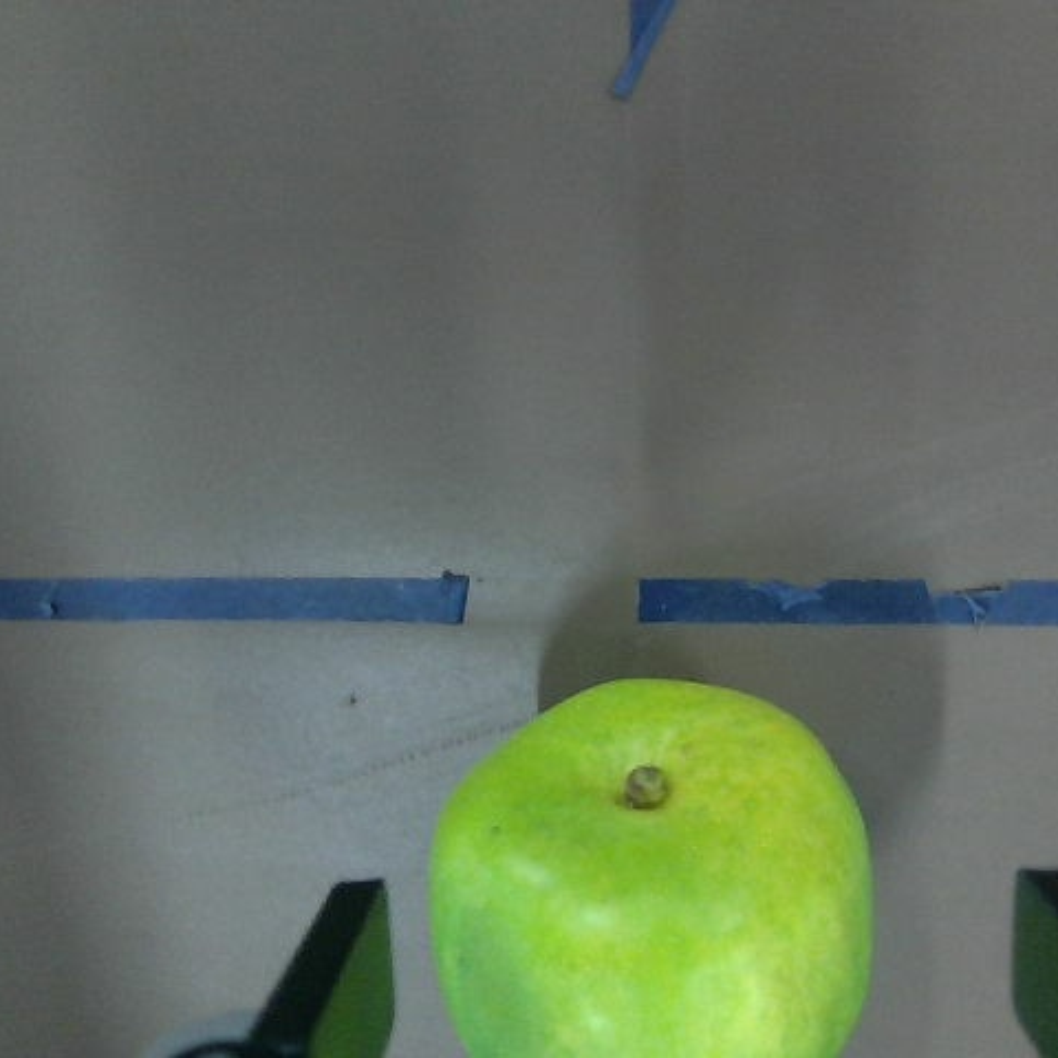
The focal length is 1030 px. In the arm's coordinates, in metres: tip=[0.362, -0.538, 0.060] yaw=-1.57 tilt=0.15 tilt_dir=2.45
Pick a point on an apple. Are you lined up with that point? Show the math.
Apple: at (651, 871)
Spot straight below the gripper: (694, 897)
Error right in the picture ≈ -0.007 m
Error up in the picture ≈ 0.005 m
Picture right, in the arm's axes = (cos(yaw), sin(yaw)) = (cos(-1.57), sin(-1.57)) = (0.001, -1.000)
Picture up, in the arm's axes = (-sin(yaw), cos(yaw)) = (1.000, 0.001)
Move = error right × picture right + error up × picture up = -0.007 × (0.001, -1.000) + 0.005 × (1.000, 0.001) = (0.005, 0.007) m
Goal = tip + move = (0.362, -0.538) + (0.005, 0.007) = (0.367, -0.531) m
Distance to move = √(0.005² + 0.007²) = 0.009 m
Lined up (within 0.02 m)? 0.009 < 0.02, so yes
